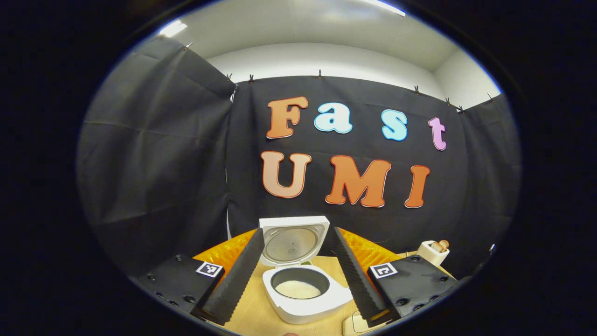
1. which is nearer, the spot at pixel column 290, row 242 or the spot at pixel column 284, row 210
The spot at pixel column 290, row 242
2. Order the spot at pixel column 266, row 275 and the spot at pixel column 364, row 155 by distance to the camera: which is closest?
The spot at pixel column 266, row 275
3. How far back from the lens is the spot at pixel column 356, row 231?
77.3 cm
